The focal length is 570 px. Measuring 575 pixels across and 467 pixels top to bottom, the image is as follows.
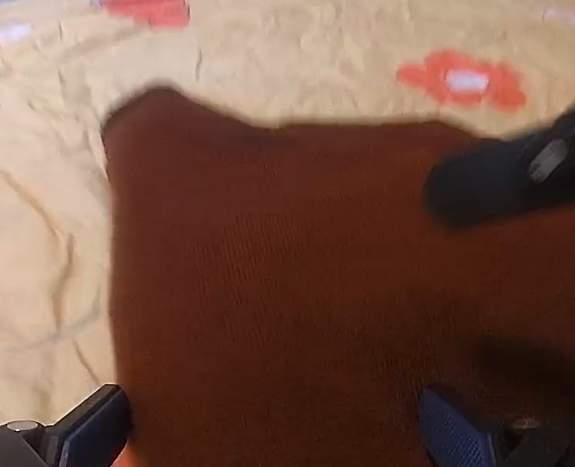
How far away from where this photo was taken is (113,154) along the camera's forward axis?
10.18 inches

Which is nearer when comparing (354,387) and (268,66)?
(354,387)

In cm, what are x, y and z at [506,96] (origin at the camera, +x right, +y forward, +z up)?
(15.5, 37.9, 9.8)

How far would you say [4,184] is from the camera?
291 mm

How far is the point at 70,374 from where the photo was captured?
0.196m

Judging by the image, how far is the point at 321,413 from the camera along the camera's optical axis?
14.1 centimetres

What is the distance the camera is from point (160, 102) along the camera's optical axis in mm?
282

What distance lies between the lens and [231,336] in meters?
0.161

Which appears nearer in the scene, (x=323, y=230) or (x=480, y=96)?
(x=323, y=230)

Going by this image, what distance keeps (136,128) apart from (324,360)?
165mm

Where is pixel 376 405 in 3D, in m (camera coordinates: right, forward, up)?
(0.023, 0.143, -0.044)

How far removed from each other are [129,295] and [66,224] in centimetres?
10.3

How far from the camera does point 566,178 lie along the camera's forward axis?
101 millimetres

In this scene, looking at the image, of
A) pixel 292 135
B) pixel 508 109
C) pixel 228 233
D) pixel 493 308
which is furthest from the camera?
pixel 508 109

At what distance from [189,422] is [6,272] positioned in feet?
0.468

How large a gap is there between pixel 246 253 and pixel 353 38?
0.325 meters

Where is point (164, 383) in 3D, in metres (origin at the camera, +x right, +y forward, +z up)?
(-0.034, 0.151, -0.041)

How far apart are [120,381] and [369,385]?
0.070 meters

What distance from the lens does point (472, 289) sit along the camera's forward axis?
17.5 centimetres

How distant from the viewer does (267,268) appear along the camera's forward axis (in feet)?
0.605

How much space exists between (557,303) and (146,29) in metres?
0.431

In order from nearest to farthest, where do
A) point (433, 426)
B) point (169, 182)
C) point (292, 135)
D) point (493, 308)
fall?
1. point (433, 426)
2. point (493, 308)
3. point (169, 182)
4. point (292, 135)

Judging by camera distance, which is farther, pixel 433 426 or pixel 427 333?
pixel 427 333
